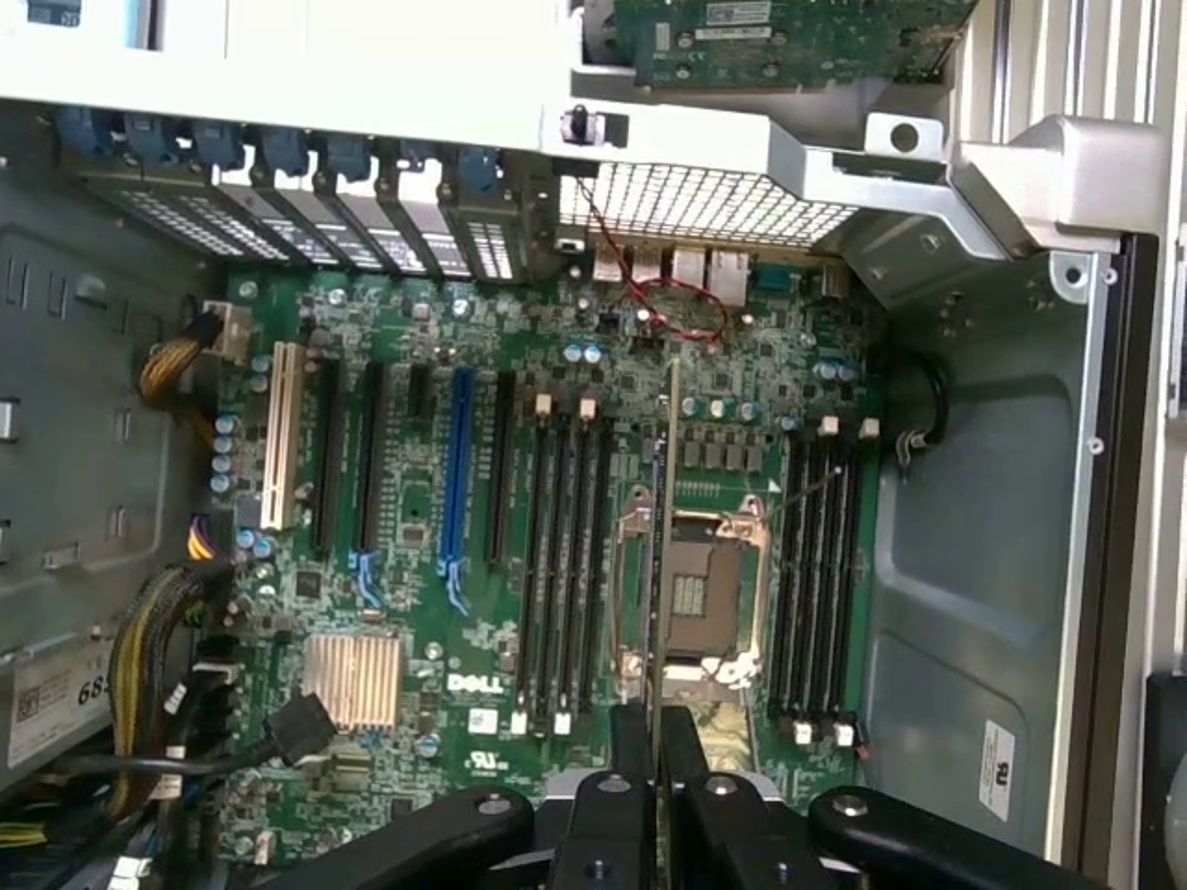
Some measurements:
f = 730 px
To place the heatsink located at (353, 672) at the motherboard located at (464, 473), would a person move it down or up in the picture?
A) down
B) up

B

Would you say the heatsink is wider than 6 cm?
A) No
B) Yes

A

Which side of the image should the heatsink move toward to become horizontally centred?
A) right
B) left

A

